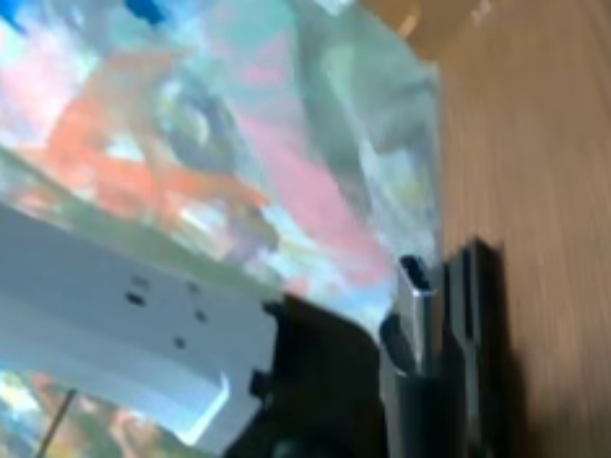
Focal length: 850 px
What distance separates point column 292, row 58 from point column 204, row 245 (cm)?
My estimate is 31.4 cm.
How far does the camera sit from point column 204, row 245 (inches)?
Roughly 45.4 in.
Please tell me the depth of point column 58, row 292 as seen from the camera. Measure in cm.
It's roughly 37.7 cm from the lens.
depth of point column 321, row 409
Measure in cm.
About 41.1 cm.
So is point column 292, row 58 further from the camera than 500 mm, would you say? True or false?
True
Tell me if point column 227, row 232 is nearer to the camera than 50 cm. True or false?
False
